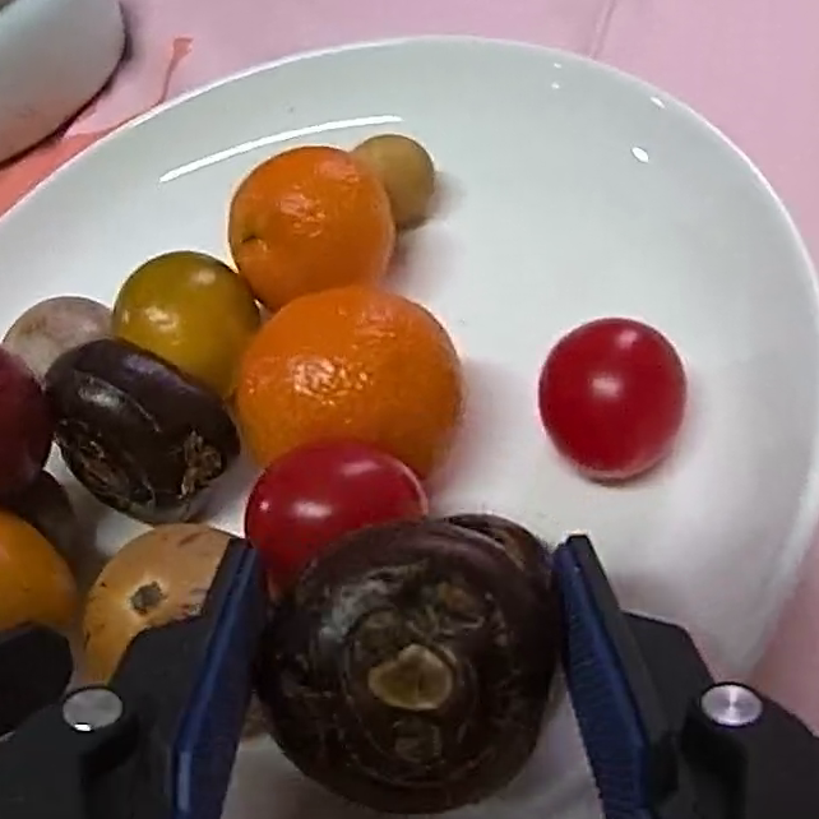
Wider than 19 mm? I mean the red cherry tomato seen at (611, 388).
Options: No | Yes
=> Yes
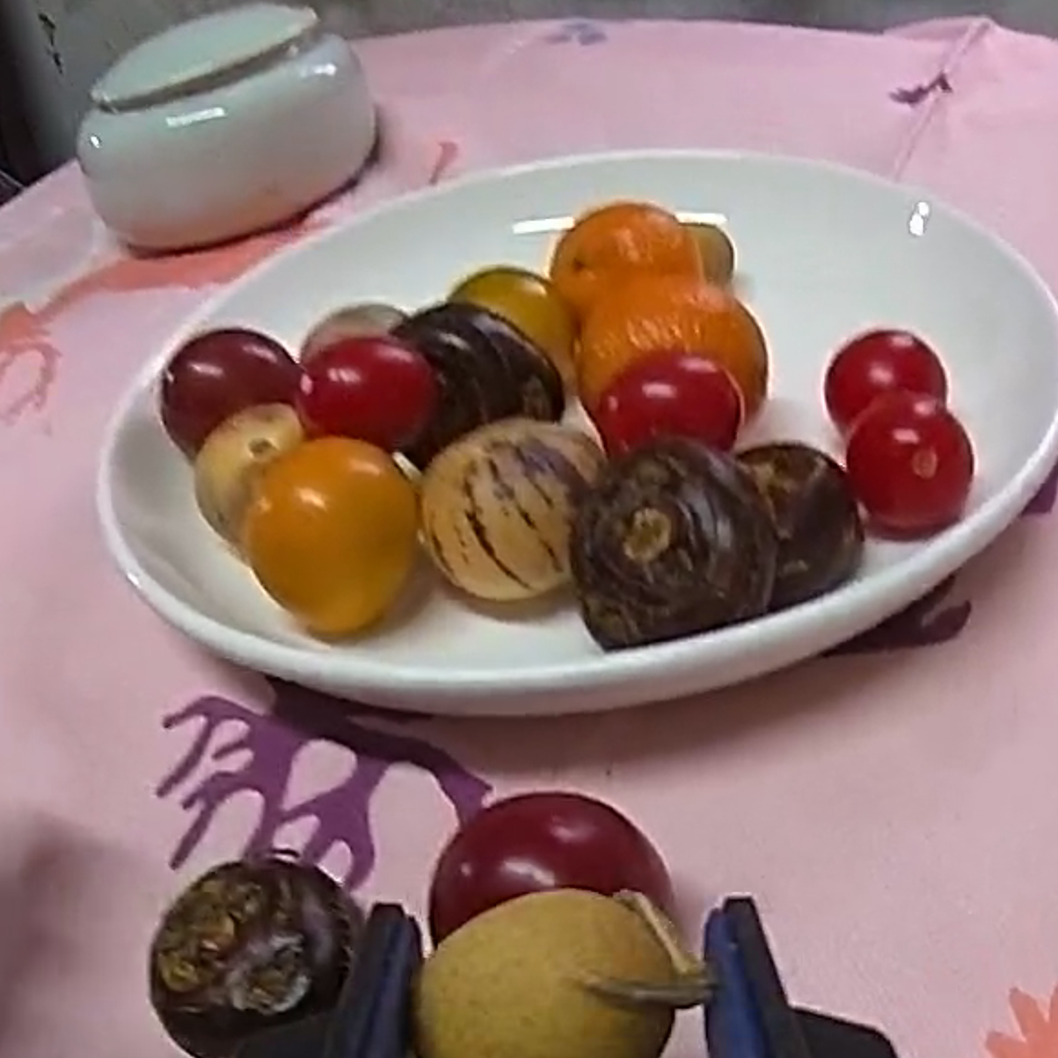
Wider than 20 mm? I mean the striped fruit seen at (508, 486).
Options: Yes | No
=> Yes
